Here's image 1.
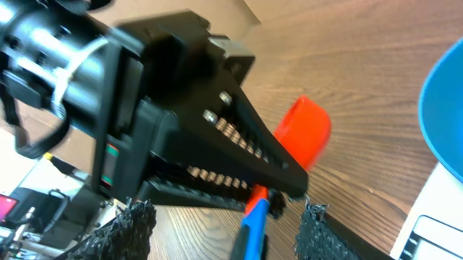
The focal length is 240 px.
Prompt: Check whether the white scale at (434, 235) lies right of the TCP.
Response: Yep.

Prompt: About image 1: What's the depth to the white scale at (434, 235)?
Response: 18.2 cm.

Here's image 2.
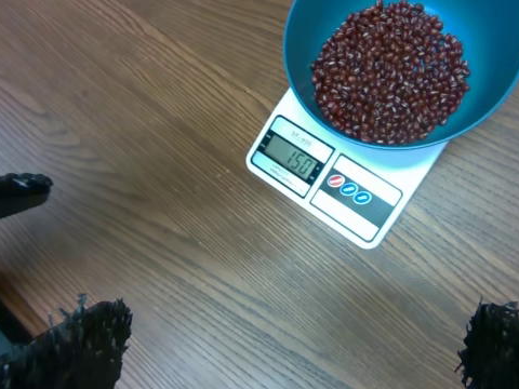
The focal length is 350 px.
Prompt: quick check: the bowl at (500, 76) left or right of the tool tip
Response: Right.

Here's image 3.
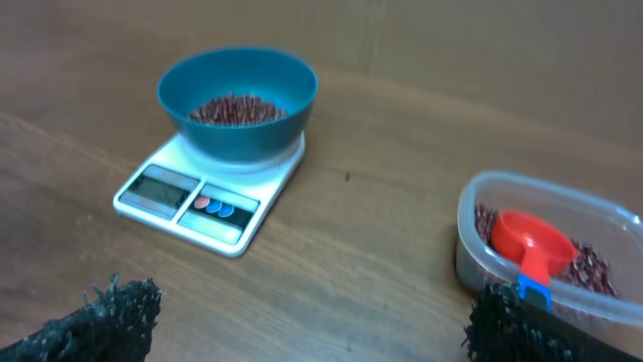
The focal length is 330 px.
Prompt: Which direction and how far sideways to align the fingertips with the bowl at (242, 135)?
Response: Left 7.2 cm.

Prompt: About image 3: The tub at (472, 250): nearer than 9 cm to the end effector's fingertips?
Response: Nope.

